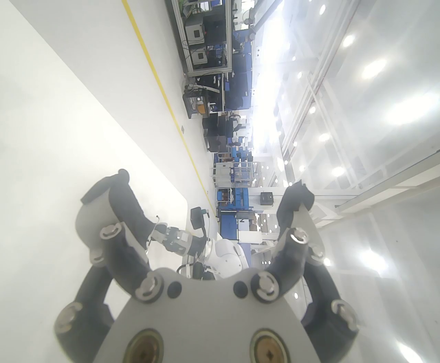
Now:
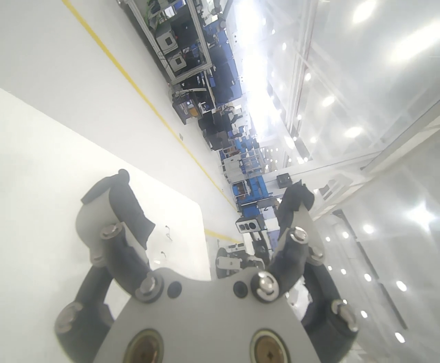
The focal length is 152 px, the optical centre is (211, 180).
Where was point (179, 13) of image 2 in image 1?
[214, 11]
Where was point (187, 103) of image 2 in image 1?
[198, 99]
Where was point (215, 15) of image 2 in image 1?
[246, 25]
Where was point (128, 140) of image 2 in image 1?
[130, 118]
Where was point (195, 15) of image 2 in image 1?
[229, 18]
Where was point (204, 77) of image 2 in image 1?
[221, 79]
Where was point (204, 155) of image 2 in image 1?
[199, 154]
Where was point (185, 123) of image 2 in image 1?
[190, 117]
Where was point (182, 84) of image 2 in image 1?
[197, 78]
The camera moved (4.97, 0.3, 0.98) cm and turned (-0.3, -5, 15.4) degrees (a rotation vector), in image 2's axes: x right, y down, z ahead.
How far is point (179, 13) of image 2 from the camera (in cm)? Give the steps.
In image 1: (214, 11)
Lens distortion: small
With the camera's turn undone = (214, 11) rotated by (0.3, 5, -15.4) degrees = (182, 14)
Shift in x = 182 - 179 = 3 px, too small to triangulate
Depth ≈ 252.7 cm
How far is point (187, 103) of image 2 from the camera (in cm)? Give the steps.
In image 1: (198, 99)
Lens distortion: small
With the camera's turn undone = (198, 99) rotated by (0.3, 5, -15.4) degrees = (190, 103)
Shift in x = 190 - 187 = 3 px, too small to triangulate
Depth ≈ 288.3 cm
